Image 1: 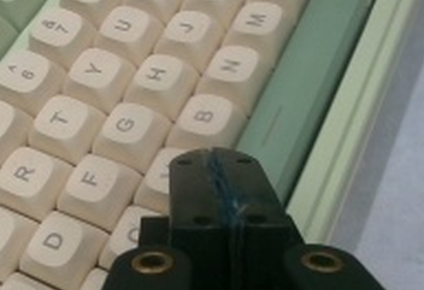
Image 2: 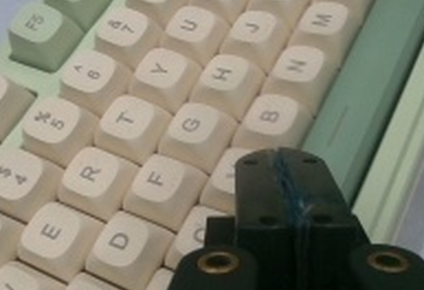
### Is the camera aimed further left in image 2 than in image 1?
yes

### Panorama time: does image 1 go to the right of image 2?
yes

